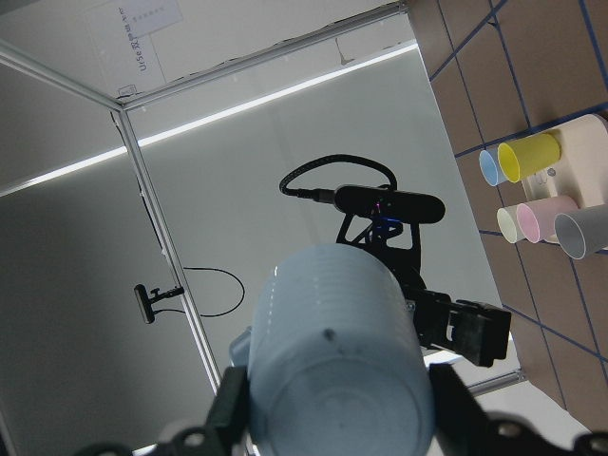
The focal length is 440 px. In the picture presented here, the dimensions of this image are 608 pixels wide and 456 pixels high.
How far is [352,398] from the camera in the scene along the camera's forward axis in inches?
5.08

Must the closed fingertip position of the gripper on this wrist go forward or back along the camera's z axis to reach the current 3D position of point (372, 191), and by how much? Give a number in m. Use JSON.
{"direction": "forward", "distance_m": 0.178}

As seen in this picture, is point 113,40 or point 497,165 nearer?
point 497,165

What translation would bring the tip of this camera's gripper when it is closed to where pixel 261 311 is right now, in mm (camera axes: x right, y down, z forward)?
(-29, -27, 11)

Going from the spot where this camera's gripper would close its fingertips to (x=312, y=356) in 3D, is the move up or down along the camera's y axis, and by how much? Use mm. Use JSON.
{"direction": "up", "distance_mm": 21}

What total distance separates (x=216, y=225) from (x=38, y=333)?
1189 millimetres

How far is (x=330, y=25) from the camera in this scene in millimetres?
1326

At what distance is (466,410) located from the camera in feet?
0.404

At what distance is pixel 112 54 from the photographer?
232.3 centimetres

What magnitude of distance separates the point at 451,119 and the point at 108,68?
74.92 inches

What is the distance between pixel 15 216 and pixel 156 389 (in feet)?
4.030

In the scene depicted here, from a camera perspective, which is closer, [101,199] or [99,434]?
[101,199]

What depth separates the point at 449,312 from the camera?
0.267 metres

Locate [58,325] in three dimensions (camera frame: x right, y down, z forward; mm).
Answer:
(-1403, 560, 2447)

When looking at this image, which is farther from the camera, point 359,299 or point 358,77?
point 358,77

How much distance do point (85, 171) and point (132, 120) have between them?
115.9 centimetres

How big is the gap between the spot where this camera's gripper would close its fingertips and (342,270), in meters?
0.044

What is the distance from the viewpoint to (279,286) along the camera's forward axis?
0.564ft

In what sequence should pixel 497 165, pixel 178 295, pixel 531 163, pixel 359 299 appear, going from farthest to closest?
pixel 178 295 → pixel 497 165 → pixel 531 163 → pixel 359 299

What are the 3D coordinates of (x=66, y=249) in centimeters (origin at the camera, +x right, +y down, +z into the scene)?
(-133.0, 13.2, 239.4)

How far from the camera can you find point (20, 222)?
238.6 centimetres

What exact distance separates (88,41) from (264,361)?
104.77 inches

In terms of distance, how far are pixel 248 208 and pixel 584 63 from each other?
1873 millimetres

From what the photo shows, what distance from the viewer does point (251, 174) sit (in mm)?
2339

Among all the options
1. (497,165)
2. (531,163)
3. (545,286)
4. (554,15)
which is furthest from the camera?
(545,286)

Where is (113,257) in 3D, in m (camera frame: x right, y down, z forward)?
(-1.065, 0.178, 2.386)

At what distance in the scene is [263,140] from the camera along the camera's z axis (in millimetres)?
2315
